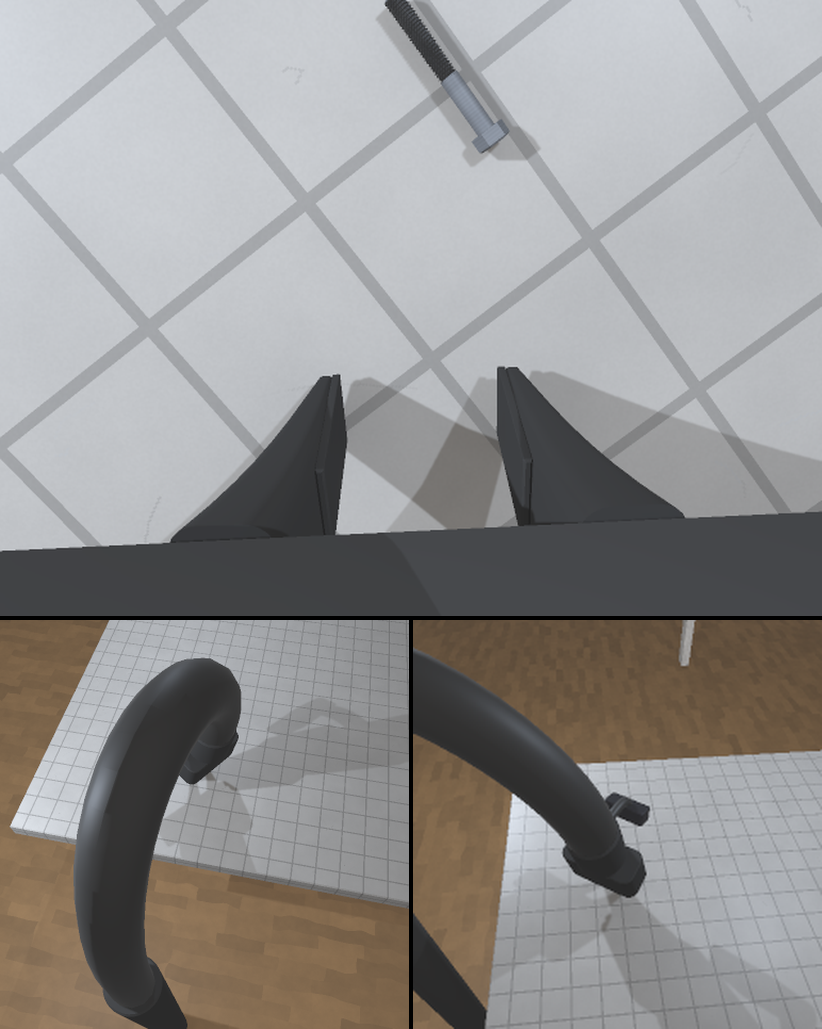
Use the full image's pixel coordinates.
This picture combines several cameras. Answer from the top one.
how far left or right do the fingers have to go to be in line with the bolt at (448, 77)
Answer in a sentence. The left/right gap between the gripper fingers and the bolt at (448, 77) measures 0.5 cm right.
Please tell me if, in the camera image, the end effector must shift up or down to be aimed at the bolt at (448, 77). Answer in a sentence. The gripper, to aim squarely at the bolt at (448, 77), must move in the image up.
